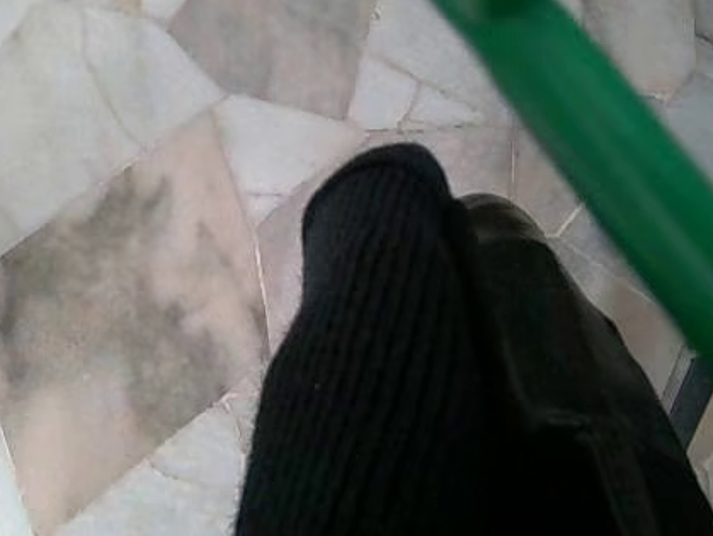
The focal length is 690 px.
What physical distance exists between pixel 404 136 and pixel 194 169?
0.260 m

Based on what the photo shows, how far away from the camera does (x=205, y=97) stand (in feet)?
2.902

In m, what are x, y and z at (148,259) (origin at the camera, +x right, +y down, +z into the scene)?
(-0.244, -0.010, 0.801)

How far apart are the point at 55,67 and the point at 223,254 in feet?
1.276

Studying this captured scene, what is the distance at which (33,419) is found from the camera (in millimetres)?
736

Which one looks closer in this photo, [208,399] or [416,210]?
[416,210]

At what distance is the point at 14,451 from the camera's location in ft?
2.378

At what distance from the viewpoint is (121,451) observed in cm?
71.5

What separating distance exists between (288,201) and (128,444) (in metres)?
0.324

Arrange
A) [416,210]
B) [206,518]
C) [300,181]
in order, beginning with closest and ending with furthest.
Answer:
1. [416,210]
2. [206,518]
3. [300,181]

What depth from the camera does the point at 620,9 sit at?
888 mm

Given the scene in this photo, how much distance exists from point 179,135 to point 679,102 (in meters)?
0.613

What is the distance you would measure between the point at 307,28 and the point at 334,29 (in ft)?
0.122

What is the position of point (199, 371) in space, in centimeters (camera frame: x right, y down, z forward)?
(-17.0, 11.2, 74.2)

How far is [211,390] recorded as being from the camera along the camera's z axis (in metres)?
0.733

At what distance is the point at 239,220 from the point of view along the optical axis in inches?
31.95

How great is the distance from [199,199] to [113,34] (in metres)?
0.304

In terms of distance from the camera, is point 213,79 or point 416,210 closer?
point 416,210

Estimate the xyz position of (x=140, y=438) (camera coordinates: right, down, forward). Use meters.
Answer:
(-0.228, 0.179, 0.719)

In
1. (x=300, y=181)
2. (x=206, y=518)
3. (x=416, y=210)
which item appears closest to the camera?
(x=416, y=210)

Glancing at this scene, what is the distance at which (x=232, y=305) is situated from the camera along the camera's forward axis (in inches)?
30.30

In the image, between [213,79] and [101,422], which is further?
[213,79]

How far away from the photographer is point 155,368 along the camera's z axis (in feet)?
2.454
